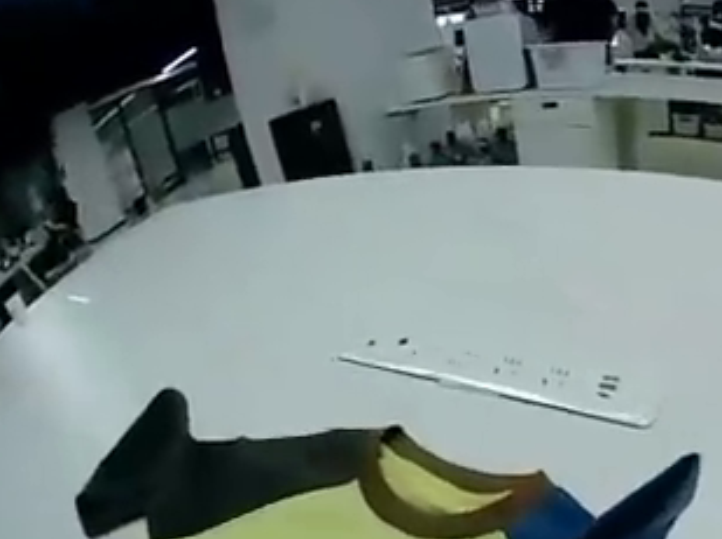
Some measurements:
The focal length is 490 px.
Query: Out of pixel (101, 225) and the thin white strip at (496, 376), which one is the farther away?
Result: Pixel (101, 225).
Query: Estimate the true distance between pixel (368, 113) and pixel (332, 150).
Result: Straight line: 0.30 m.
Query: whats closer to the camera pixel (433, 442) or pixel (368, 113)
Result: That's pixel (433, 442).
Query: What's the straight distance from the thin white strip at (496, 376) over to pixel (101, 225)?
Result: My estimate is 6.25 m.
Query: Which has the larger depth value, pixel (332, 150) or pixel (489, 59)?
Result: It's pixel (332, 150).
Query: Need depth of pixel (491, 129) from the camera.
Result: It's roughly 2.75 m from the lens.
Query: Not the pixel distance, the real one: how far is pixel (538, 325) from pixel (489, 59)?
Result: approx 2.05 m
